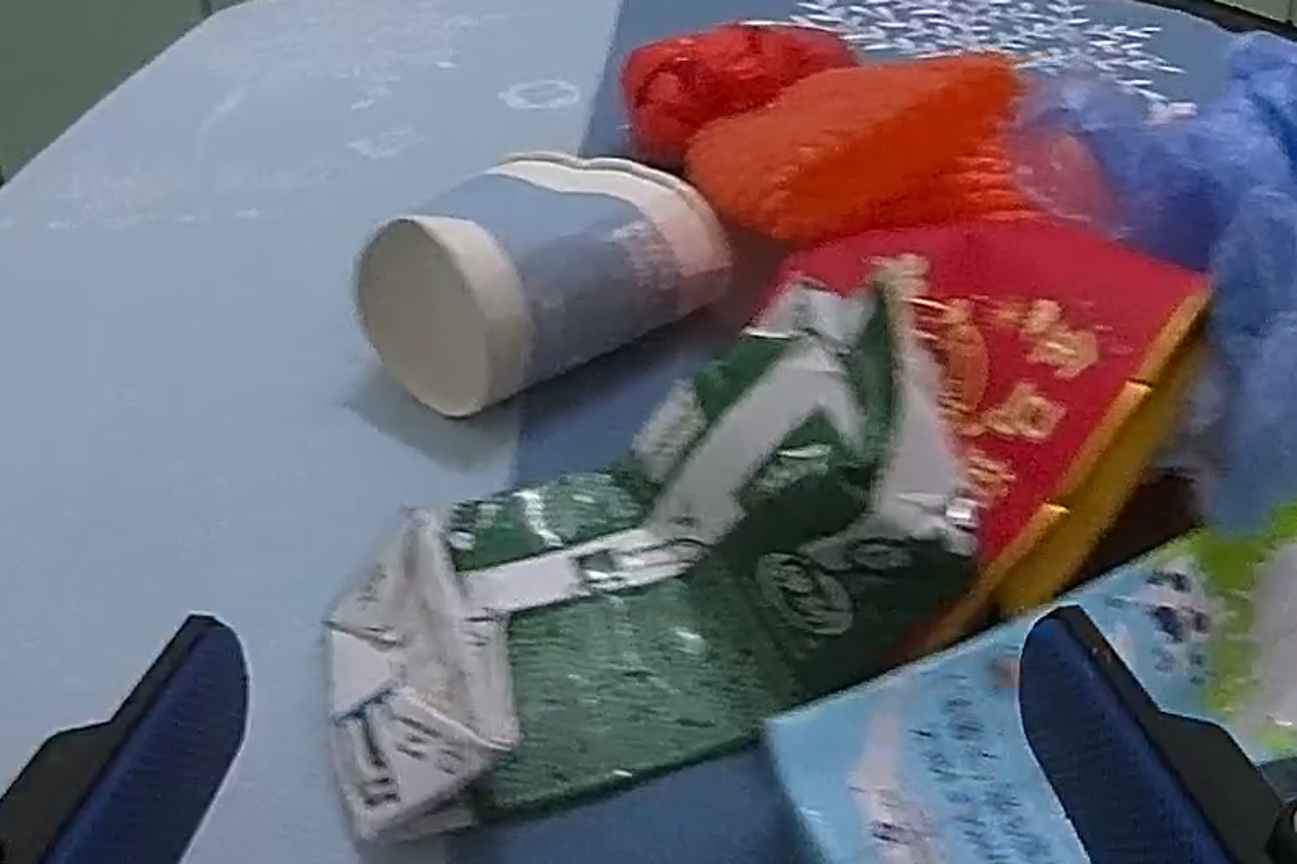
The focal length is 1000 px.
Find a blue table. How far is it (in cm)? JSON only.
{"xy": [15, 464], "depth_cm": 23.5}
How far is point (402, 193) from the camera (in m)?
0.343
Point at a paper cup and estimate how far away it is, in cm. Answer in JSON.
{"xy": [534, 304], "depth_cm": 22.6}
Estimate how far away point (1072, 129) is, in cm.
20.2
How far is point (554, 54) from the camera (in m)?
0.439
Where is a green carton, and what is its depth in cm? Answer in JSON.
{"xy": [632, 610], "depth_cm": 18.4}
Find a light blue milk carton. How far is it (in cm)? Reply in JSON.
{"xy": [979, 789], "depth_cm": 13.3}
